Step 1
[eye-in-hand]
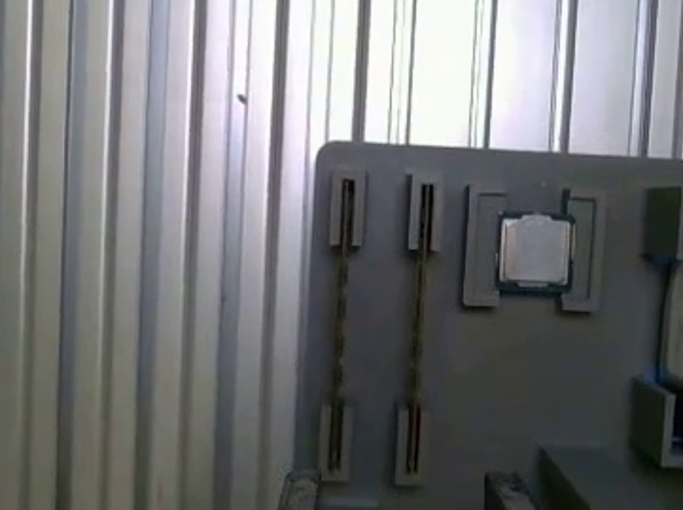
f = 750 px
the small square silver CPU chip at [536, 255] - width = 3 centimeters
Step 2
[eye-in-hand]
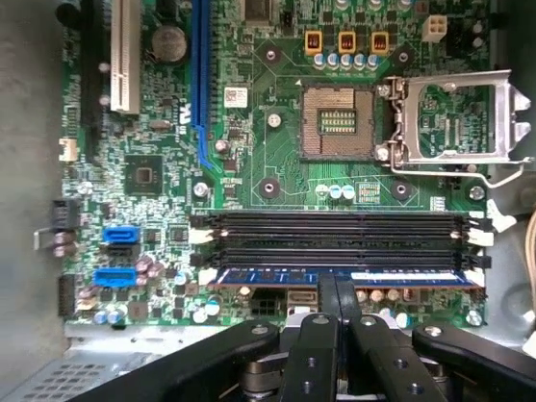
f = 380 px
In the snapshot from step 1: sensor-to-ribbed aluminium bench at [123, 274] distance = 37 centimeters
